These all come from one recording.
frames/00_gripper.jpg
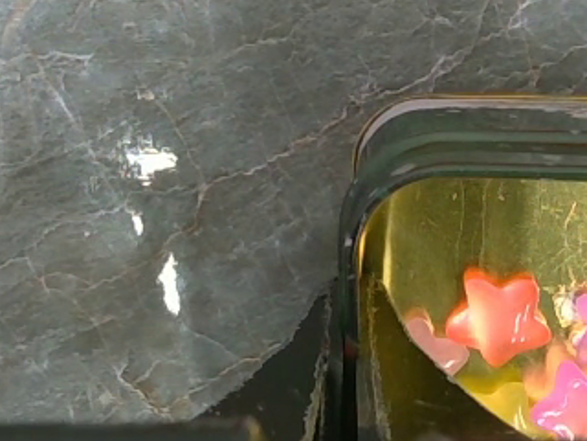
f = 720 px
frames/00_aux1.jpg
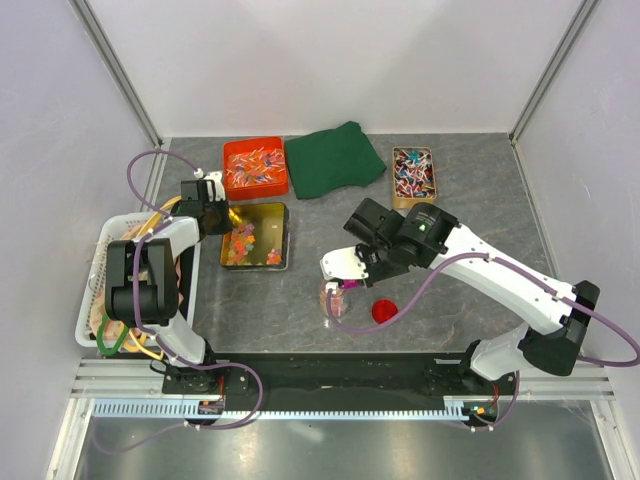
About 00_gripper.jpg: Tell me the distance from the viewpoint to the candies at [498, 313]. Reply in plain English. It's roughly 162 millimetres from the lens.
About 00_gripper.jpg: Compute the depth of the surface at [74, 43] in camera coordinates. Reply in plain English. That's 163 millimetres.
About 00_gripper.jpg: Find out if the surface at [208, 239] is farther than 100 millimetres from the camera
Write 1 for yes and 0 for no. 1
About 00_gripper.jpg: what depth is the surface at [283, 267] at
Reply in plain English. 175 millimetres from the camera.
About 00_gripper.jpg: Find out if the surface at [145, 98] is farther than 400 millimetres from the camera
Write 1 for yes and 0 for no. 0
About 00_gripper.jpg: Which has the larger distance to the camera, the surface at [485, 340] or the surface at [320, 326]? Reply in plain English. The surface at [485, 340] lies farther out.
